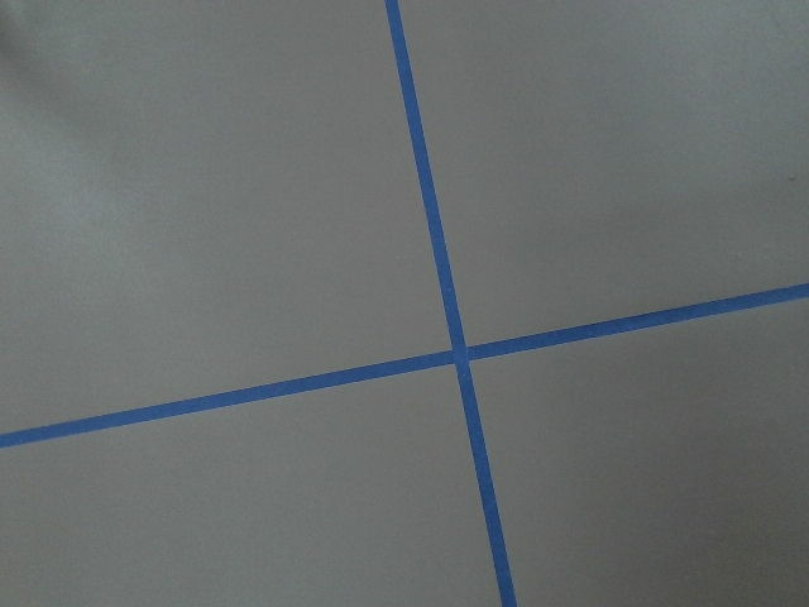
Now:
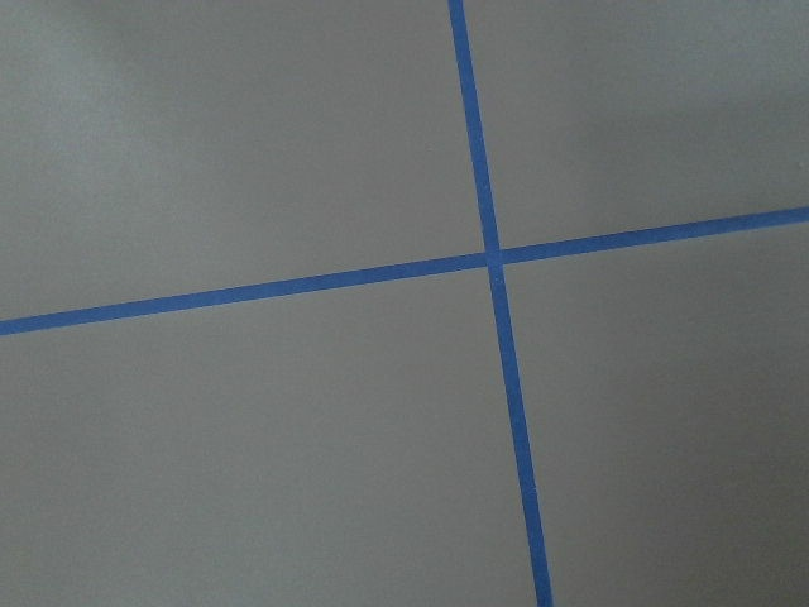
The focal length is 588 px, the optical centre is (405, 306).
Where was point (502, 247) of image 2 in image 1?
[467, 344]
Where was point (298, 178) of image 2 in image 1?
[278, 289]
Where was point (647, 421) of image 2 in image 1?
[612, 504]
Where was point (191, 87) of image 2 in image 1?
[177, 210]
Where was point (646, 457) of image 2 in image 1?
[613, 538]
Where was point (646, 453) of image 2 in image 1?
[613, 534]
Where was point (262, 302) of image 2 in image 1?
[248, 406]
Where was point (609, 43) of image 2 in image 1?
[555, 153]
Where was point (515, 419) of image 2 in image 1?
[487, 507]
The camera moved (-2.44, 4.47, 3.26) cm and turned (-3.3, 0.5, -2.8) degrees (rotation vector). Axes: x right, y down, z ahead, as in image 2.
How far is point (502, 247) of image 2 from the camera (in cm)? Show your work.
Match in image 1: (467, 344)
Lens distortion: small
Corrected for the turn = (467, 344) rotated by (3.3, -0.5, 2.8) degrees = (461, 313)
Disparity in y = 313 - 247 = 66 px
Pixels from centre = 313 - 306 = 7 px
Depth = (focal length * move down - pixels from centre * move ahead) / disparity = (588 * 4.47 - 7 * 3.26) / 66 = (2628.36 - 22.82) / 66 = 2605.54 / 66 = 39.5 cm
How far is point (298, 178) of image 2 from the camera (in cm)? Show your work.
Match in image 1: (278, 289)
Lens distortion: small
Corrected for the turn = (278, 289) rotated by (3.3, -0.5, 2.8) degrees = (274, 249)
Disparity in y = 249 - 178 = 71 px
Pixels from centre = 249 - 306 = -57 px
Depth = (focal length * move down - pixels from centre * move ahead) / disparity = (588 * 4.47 - (-57) * 3.26) / 71 = (2628.36 - (-185.82)) / 71 = 2814.18 / 71 = 39.6 cm
